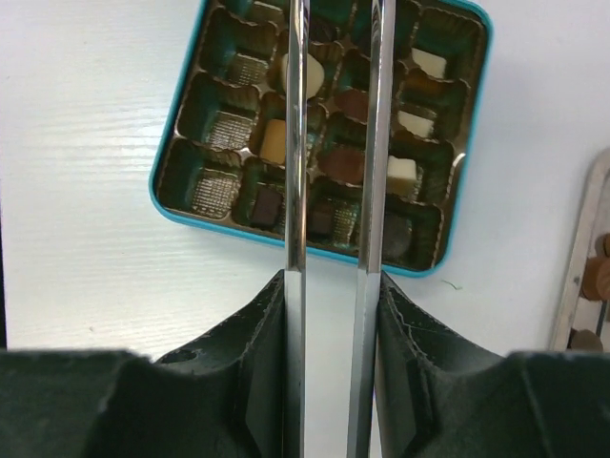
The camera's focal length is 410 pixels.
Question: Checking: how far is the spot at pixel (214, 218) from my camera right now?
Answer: approx. 243 mm

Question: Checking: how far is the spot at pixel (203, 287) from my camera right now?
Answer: approx. 292 mm

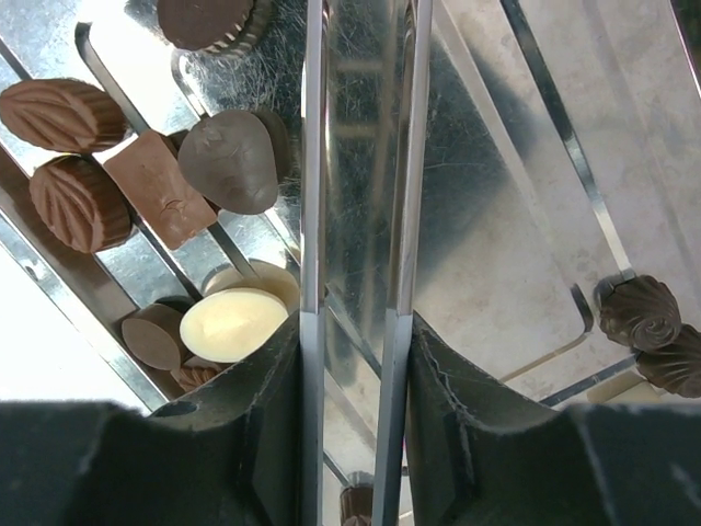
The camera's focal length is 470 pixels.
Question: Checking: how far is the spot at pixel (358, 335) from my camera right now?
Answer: approx. 194 mm

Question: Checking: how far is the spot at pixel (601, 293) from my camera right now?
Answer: approx. 189 mm

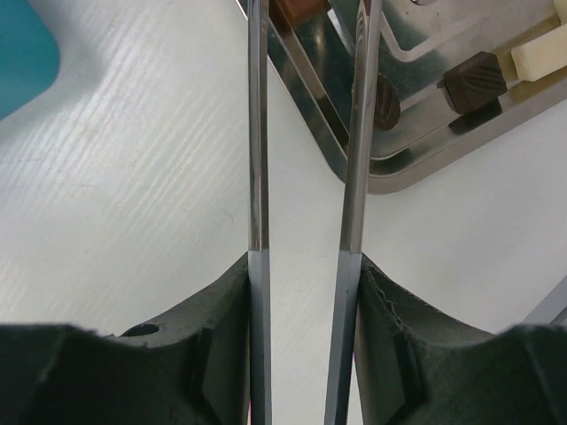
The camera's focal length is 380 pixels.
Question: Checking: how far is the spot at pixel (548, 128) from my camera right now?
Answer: approx. 227 mm

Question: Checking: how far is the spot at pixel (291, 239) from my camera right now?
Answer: approx. 246 mm

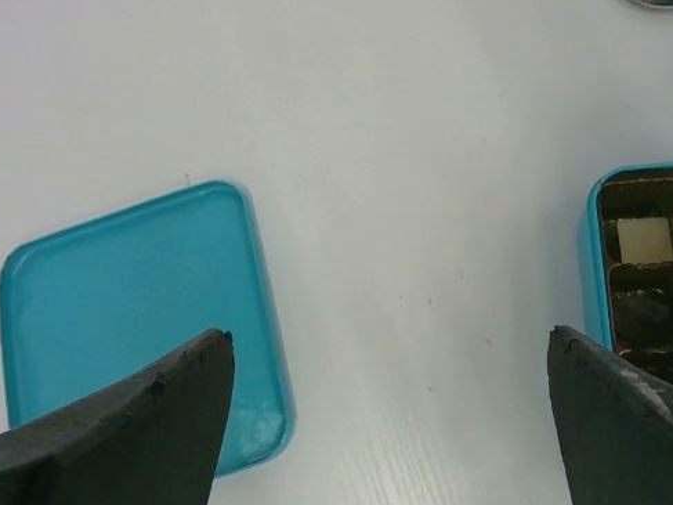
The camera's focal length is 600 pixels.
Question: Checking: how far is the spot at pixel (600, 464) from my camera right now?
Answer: approx. 104 mm

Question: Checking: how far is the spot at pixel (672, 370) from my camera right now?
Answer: approx. 283 mm

